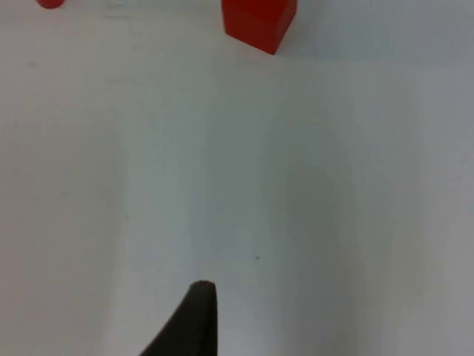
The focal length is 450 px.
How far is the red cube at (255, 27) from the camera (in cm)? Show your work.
True size ≈ 5.6 cm
Edge pixels: (224, 27), (289, 27)
Size in pixels = 289 − 224 = 65 px
Distance from the camera = focal length × true size ÷ size in pixels = 450 × 5.6 ÷ 65 = 38.8 cm
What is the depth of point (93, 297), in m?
0.360
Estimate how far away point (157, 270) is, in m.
0.362
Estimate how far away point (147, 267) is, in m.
0.363
